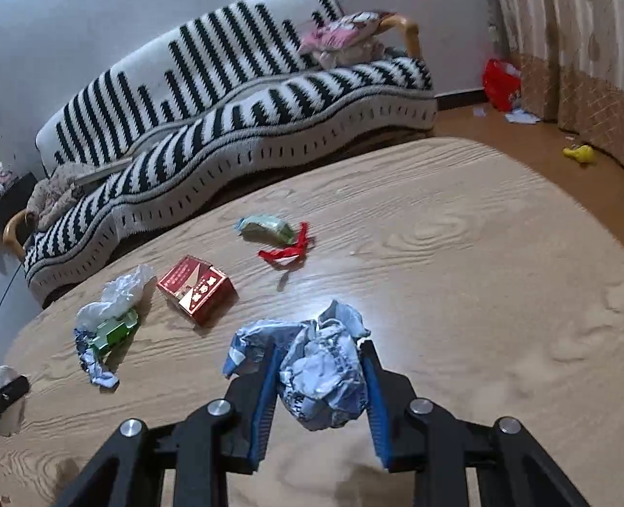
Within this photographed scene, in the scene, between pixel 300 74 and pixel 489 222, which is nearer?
pixel 489 222

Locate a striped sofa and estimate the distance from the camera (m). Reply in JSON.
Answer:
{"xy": [232, 123], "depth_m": 0.755}

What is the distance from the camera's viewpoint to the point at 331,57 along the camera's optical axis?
927 mm

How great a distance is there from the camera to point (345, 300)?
0.255 m

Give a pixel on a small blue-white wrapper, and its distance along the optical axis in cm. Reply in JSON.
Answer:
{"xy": [97, 372], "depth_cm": 26.0}

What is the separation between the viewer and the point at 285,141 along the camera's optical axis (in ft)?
2.501

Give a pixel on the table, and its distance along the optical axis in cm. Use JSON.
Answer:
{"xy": [488, 302], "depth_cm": 20.8}

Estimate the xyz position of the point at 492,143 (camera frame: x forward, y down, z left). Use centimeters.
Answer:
(122.6, -58.1, -89.9)

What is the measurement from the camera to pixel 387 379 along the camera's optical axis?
0.087 m

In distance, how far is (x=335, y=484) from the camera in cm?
14.7

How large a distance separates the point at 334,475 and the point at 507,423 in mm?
143

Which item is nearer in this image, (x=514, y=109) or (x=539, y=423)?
(x=539, y=423)

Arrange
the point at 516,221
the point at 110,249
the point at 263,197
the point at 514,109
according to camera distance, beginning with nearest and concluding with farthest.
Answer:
1. the point at 516,221
2. the point at 263,197
3. the point at 110,249
4. the point at 514,109

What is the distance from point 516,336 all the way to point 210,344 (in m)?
0.268

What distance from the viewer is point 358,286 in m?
0.263

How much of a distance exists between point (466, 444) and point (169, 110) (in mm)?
1359

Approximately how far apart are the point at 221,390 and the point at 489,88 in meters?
2.139

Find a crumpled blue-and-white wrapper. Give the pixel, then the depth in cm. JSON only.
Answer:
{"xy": [324, 374], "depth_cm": 9.5}

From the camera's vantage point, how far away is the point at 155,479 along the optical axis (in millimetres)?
52

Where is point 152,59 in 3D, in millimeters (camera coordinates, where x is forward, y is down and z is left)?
(960, -876, 698)

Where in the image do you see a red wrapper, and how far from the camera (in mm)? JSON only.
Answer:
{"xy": [288, 251], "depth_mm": 311}

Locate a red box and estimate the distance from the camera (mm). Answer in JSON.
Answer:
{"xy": [197, 292], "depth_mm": 285}

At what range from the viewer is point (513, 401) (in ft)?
0.484
